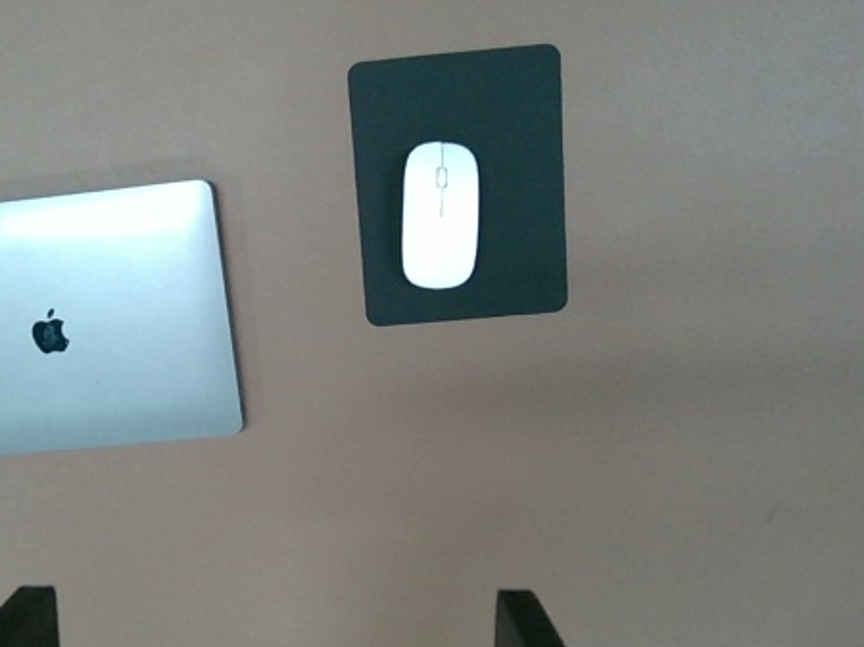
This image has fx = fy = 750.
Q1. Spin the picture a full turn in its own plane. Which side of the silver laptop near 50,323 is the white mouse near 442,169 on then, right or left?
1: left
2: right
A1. 2: right

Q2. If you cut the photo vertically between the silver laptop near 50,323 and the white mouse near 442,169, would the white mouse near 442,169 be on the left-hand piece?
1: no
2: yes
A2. 1: no

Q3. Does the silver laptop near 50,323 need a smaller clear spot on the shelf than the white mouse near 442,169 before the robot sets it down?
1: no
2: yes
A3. 1: no

